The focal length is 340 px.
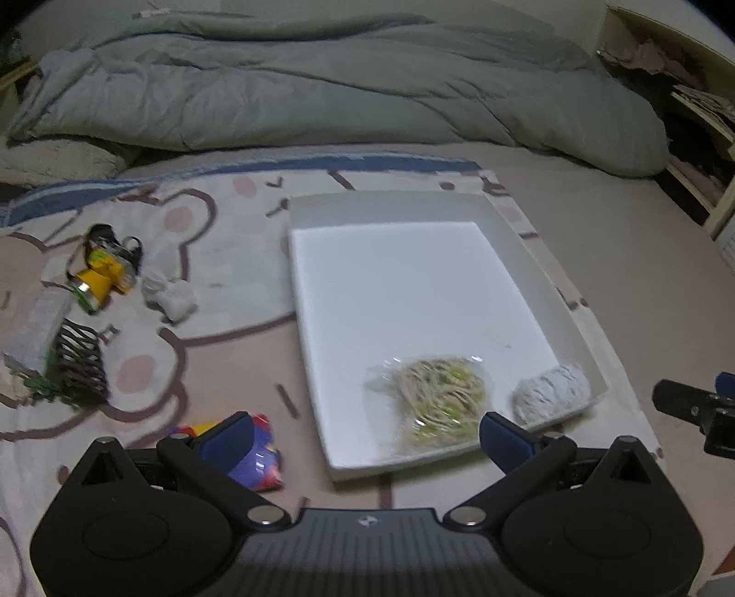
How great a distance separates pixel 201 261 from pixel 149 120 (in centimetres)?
36.7

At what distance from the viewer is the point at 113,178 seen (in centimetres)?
48.2

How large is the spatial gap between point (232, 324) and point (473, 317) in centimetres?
25.3

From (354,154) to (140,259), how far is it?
15.42 inches

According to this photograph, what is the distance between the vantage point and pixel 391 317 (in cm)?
35.1

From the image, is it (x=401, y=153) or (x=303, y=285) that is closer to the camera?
(x=303, y=285)

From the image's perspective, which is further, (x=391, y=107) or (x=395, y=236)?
(x=391, y=107)

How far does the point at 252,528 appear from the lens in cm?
5.7

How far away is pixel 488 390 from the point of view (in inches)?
12.15

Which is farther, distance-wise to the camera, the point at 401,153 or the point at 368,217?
the point at 401,153

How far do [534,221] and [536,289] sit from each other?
21.7 cm

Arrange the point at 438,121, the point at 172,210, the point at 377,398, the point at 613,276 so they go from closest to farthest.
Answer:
the point at 377,398, the point at 172,210, the point at 613,276, the point at 438,121

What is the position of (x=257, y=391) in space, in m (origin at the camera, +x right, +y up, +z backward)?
(-0.098, -0.047, -0.288)

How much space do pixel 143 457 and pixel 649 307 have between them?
2.139 ft

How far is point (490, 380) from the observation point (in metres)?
0.319

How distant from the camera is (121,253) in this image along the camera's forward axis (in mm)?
325

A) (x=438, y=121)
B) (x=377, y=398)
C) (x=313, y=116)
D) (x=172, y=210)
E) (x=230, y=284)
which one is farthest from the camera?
(x=438, y=121)

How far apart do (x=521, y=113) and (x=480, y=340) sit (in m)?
0.621

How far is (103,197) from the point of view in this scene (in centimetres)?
40.2

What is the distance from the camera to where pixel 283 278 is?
1.206 feet

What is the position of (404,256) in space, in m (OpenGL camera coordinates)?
(0.042, 0.099, -0.406)

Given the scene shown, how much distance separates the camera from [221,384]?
28.8cm

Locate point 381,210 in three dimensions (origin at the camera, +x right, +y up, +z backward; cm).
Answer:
(1.6, 16.4, -42.2)
